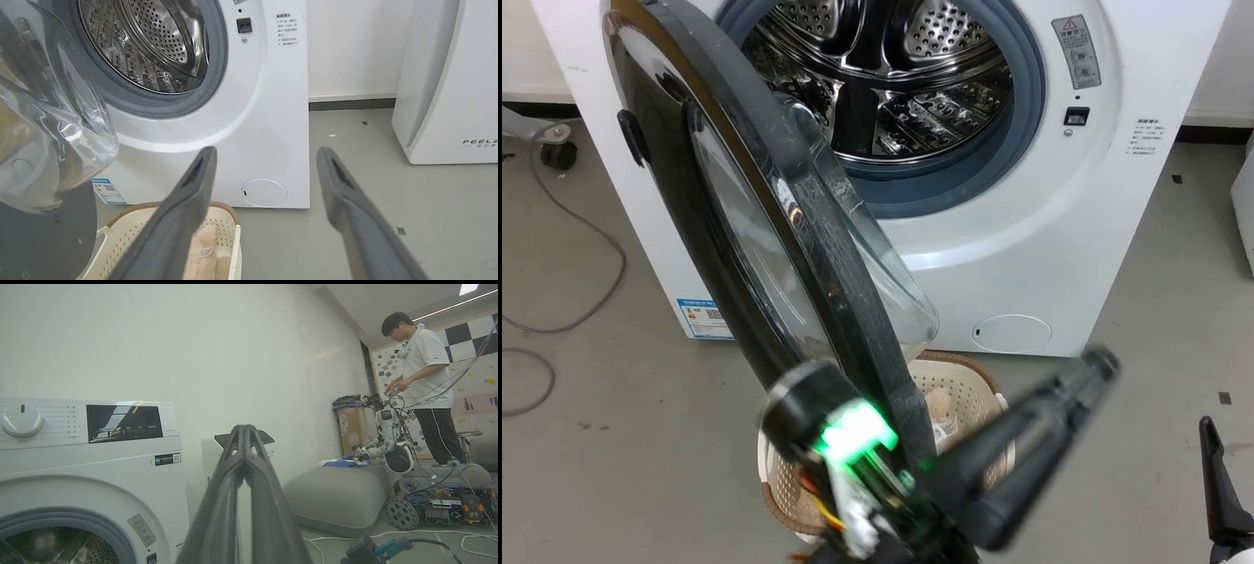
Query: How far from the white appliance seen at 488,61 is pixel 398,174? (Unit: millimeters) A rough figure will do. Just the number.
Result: 359
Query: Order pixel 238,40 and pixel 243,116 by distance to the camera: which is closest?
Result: pixel 238,40
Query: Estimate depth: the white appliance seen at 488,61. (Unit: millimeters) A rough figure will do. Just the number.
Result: 483
